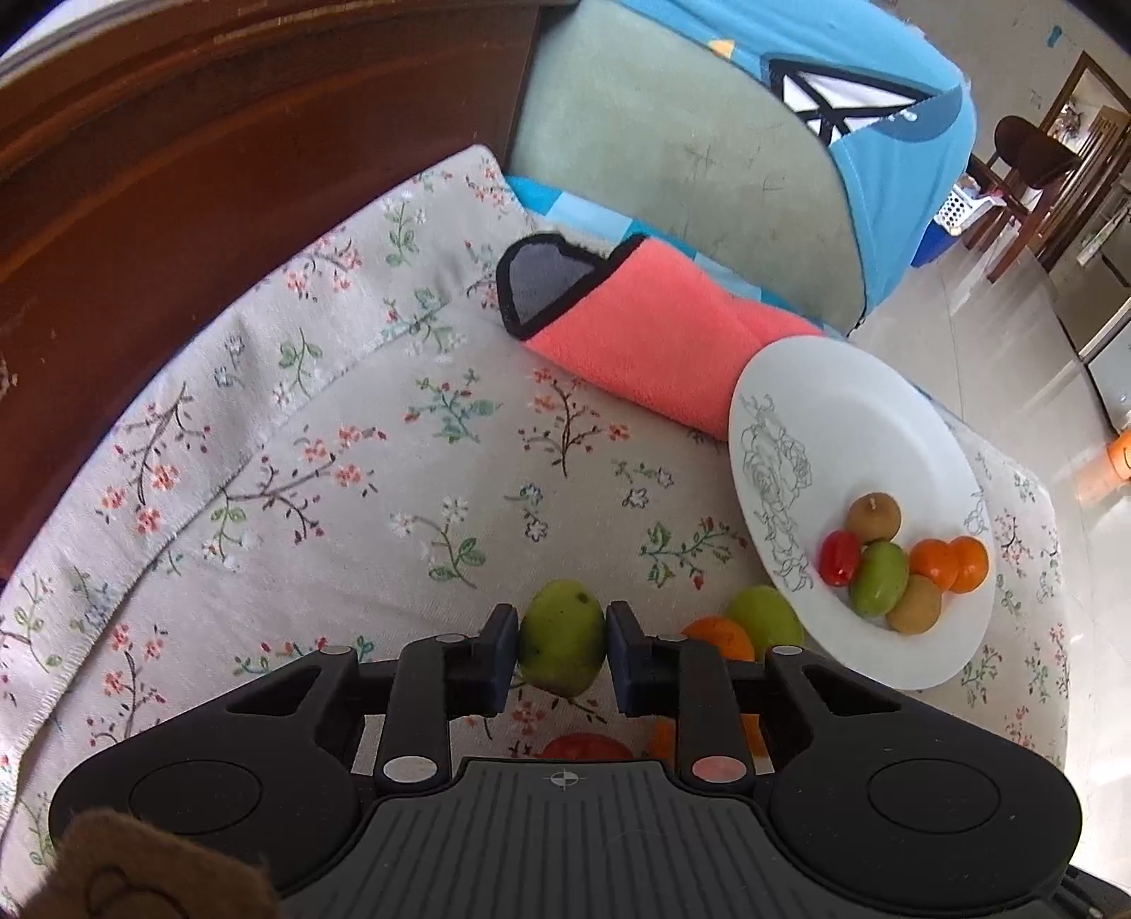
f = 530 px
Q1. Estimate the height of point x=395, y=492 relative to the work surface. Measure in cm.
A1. 0.0

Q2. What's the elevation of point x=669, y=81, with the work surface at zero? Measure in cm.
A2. 10.8

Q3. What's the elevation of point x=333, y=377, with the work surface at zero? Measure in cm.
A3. 0.0

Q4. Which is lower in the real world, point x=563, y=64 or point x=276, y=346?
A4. point x=276, y=346

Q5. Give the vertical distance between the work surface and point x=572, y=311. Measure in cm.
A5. 3.1

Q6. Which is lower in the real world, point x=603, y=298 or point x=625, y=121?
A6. point x=603, y=298

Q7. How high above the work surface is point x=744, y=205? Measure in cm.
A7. 4.2

